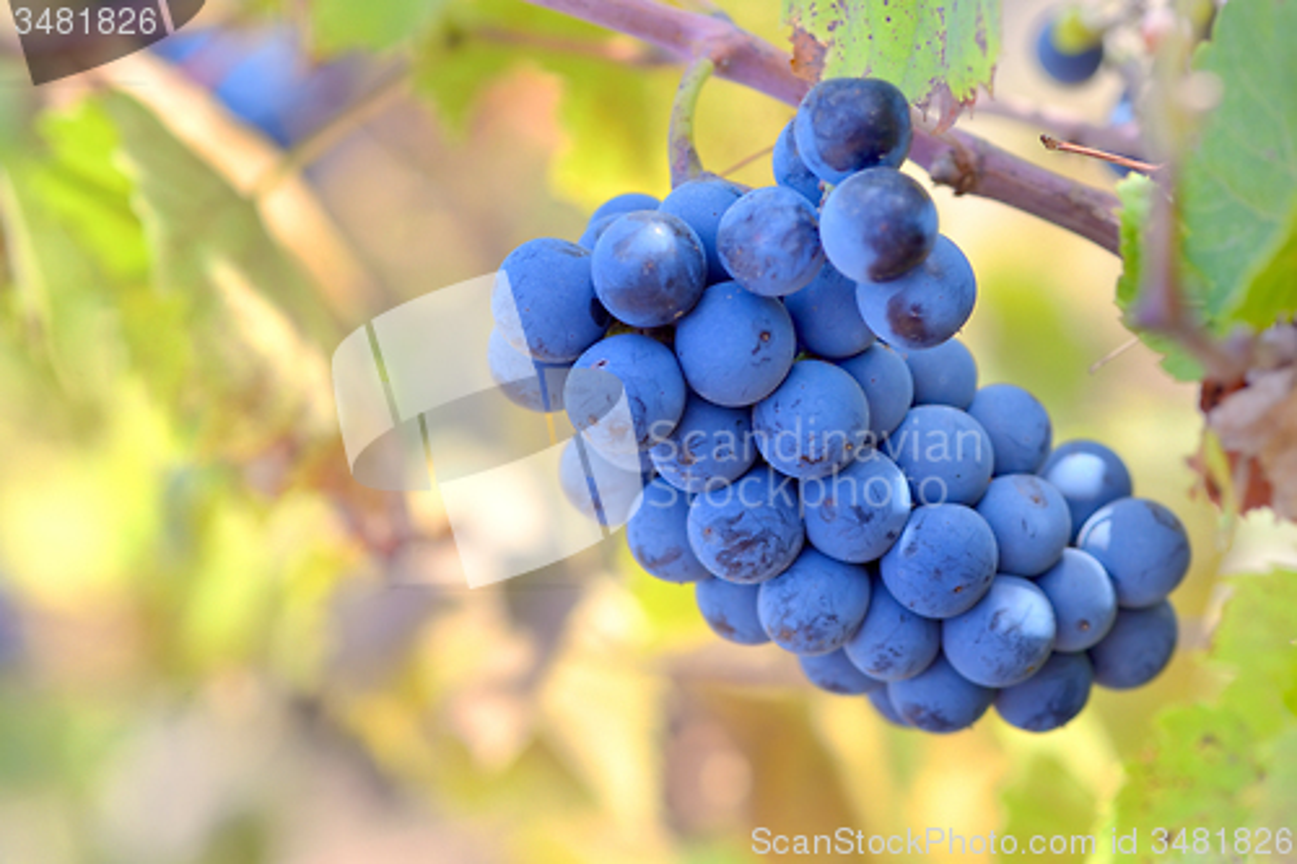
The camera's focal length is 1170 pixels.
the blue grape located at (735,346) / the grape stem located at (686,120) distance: 42 mm
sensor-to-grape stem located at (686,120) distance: 164 mm
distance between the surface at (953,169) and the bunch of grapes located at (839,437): 49 mm
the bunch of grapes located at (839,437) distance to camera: 145 mm
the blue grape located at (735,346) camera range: 140 mm
